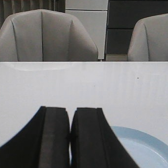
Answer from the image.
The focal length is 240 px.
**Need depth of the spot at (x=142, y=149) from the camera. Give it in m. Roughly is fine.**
Approximately 0.44 metres.

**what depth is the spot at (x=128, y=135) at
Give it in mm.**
That's 469 millimetres.

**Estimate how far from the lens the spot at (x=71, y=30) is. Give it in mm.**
The spot at (x=71, y=30) sits about 1149 millimetres away.

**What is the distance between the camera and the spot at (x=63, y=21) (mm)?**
1158 millimetres or so.

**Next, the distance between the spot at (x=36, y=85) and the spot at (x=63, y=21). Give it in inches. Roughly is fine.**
I'd say 22 inches.

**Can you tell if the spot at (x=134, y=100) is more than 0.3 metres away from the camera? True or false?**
true

